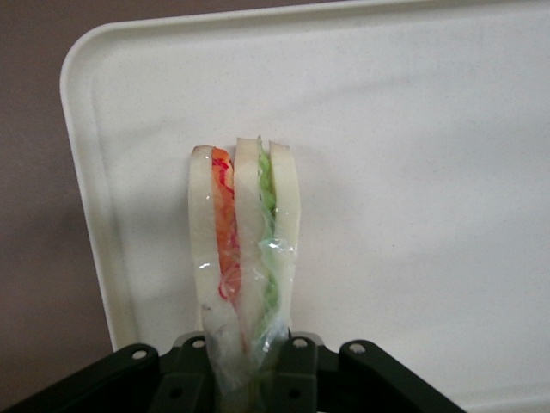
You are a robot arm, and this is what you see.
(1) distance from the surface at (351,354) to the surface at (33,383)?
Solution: 21.4 centimetres.
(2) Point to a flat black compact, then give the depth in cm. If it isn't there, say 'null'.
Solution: null
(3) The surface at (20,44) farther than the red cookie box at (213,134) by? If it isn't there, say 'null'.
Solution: null
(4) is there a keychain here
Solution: No.
